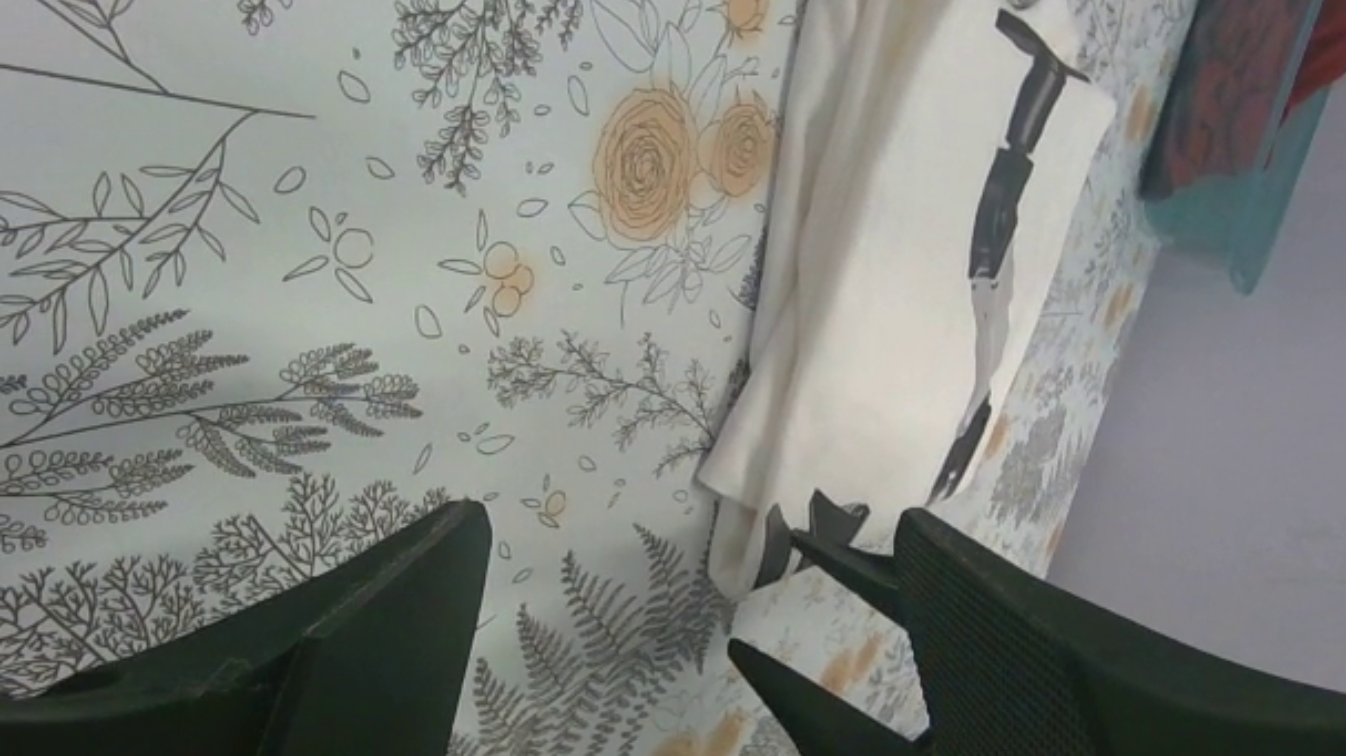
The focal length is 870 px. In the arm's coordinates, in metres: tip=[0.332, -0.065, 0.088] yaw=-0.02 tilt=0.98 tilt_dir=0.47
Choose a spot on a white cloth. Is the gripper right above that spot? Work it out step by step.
White cloth: pixel (850, 413)
Spot straight below the gripper: (414, 405)
Error right in the picture ~ 0.157 m
Error up in the picture ~ -0.057 m
Picture right, in the arm's axes = (cos(yaw), sin(yaw)) = (cos(-0.02), sin(-0.02)) = (1.000, -0.020)
Picture up, in the arm's axes = (-sin(yaw), cos(yaw)) = (0.020, 1.000)
Move = error right * picture right + error up * picture up = 0.157 * (1.000, -0.020) + (-0.057) * (0.020, 1.000) = (0.156, -0.060) m
Goal = tip + move = (0.332, -0.065) + (0.156, -0.060) = (0.488, -0.125) m
Distance to move = sqrt(0.156**2 + (-0.060)**2) = 0.167 m
Lined up (within 0.02 m)? 0.167 >= 0.02, so no
